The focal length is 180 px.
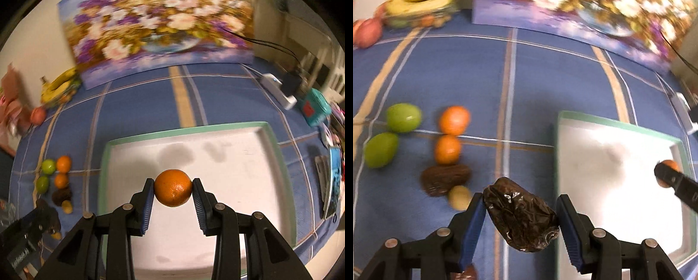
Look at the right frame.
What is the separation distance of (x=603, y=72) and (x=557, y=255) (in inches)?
13.51

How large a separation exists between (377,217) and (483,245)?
0.132 m

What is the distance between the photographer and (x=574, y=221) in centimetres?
7.9

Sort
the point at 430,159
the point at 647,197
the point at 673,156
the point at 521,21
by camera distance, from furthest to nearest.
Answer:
1. the point at 521,21
2. the point at 673,156
3. the point at 647,197
4. the point at 430,159

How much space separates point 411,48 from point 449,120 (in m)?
0.222

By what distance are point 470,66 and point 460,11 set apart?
0.822 feet

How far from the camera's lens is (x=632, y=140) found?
277 mm

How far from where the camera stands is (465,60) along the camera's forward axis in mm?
278

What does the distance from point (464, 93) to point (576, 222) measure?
0.747ft

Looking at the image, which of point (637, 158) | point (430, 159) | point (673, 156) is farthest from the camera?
point (673, 156)

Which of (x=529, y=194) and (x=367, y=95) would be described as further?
(x=367, y=95)

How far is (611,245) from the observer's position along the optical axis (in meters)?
0.061

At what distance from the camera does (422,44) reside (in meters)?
0.283

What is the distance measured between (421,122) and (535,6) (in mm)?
332

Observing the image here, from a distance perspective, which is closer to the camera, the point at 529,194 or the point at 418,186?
the point at 529,194

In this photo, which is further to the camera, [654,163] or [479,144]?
[654,163]

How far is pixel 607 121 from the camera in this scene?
0.811ft

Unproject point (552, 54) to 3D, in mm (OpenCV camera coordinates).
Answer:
(55, -170, 330)

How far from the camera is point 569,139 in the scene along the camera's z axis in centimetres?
24.7

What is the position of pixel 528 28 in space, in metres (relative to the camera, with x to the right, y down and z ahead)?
(0.009, -0.257, 0.363)

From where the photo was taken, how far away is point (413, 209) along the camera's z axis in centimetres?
16.4

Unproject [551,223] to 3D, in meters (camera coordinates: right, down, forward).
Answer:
(0.015, 0.047, 0.095)

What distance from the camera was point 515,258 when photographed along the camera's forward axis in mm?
167
